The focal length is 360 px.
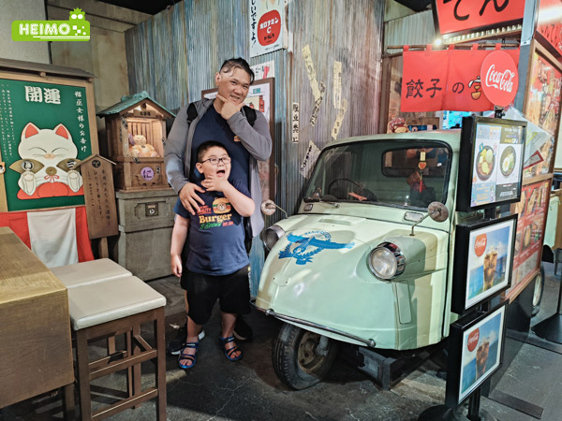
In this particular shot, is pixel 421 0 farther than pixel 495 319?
Yes

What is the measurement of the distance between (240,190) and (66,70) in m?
2.88

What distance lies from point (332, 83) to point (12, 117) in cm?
336

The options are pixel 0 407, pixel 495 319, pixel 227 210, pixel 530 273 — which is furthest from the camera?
pixel 530 273

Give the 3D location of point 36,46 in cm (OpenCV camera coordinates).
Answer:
(-301, -202, 445)

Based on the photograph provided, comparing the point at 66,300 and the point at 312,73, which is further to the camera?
the point at 312,73

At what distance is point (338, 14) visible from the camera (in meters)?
3.89

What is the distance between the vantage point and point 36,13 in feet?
14.4

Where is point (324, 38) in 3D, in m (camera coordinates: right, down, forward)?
(0.45, -1.79, 3.76)

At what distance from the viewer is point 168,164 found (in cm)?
253

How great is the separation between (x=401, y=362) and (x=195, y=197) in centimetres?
174

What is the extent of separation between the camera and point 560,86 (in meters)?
3.26

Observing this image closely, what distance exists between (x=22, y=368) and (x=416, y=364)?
2.23 m

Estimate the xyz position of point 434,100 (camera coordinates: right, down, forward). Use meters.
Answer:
(1.58, -1.14, 3.73)

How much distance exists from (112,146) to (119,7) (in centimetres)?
254

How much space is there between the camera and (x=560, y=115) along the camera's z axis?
3.37 m

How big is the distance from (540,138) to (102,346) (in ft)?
12.4

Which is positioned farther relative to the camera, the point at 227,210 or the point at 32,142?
the point at 32,142

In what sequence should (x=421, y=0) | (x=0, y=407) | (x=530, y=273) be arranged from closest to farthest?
(x=0, y=407) < (x=530, y=273) < (x=421, y=0)

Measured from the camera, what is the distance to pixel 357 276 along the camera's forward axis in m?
2.12

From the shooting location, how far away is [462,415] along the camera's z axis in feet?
6.72

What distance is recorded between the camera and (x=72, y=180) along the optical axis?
13.5 ft

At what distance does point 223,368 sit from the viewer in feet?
9.11
